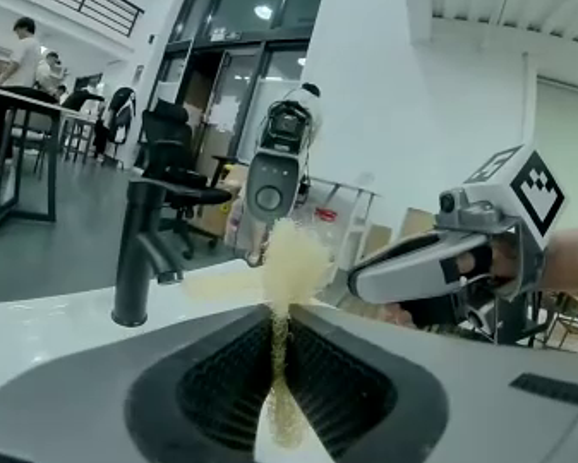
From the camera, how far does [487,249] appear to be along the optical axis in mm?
171

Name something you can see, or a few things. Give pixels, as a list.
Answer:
- sponge [294,258]

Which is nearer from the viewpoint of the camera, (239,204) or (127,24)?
(239,204)

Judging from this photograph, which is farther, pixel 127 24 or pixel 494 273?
pixel 127 24

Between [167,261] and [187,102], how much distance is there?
4.854m

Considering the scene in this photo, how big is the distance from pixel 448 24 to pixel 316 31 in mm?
1533

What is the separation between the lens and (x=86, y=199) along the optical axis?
2.088 meters

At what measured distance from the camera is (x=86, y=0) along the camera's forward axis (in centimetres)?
306.0

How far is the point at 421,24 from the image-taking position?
1.804 m

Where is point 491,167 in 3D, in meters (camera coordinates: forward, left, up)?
(0.199, -0.186, 0.051)

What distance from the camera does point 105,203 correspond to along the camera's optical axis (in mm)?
2208

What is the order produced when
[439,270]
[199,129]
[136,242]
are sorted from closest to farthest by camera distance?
[439,270] < [136,242] < [199,129]

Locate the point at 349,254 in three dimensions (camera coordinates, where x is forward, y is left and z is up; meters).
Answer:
(2.365, -0.545, -0.218)

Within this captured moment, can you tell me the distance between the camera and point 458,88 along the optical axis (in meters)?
2.007

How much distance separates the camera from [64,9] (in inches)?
106.74

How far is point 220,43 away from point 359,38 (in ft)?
8.153

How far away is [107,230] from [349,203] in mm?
1937

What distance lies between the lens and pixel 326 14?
8.106ft
